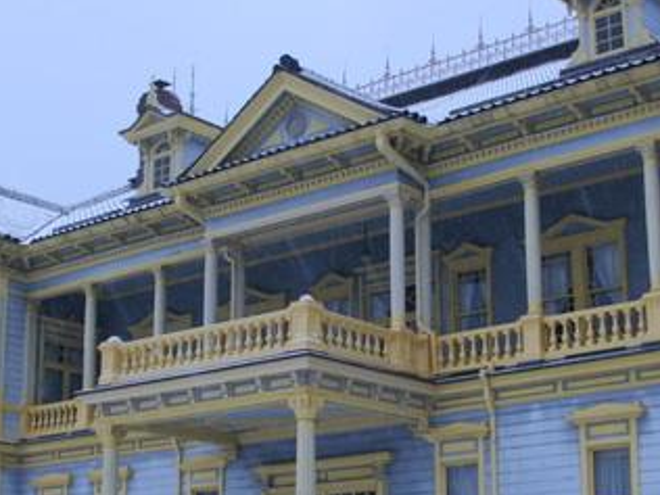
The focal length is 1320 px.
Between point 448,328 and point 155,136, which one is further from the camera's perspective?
point 155,136

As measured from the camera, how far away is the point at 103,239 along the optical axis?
3022cm

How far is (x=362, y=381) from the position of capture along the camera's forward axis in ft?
71.7

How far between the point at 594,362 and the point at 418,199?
191 inches

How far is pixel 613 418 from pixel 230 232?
8.85 meters

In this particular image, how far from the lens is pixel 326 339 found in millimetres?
21741

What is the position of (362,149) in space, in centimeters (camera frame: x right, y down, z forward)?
(60, -177, 2415)

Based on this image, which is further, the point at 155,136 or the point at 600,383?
the point at 155,136

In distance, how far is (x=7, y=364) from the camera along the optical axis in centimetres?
3151

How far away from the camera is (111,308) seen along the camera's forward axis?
32810mm

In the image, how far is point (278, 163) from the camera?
2479 centimetres

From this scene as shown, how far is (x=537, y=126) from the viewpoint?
2288cm

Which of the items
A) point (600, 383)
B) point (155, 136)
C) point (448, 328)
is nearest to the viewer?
point (600, 383)

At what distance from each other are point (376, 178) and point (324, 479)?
567 centimetres

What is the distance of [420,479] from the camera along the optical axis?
912 inches

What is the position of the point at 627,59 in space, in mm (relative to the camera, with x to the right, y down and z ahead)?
(5152, -3244, 22869)

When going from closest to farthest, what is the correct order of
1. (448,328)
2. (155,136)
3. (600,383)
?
(600,383)
(448,328)
(155,136)

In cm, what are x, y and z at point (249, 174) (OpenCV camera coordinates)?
(-152, -138, 2533)

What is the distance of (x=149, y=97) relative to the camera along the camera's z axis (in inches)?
1285

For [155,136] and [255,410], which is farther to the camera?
[155,136]

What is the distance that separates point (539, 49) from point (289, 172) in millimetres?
7437

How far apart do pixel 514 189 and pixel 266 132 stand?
504 cm

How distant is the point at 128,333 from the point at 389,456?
1071 cm
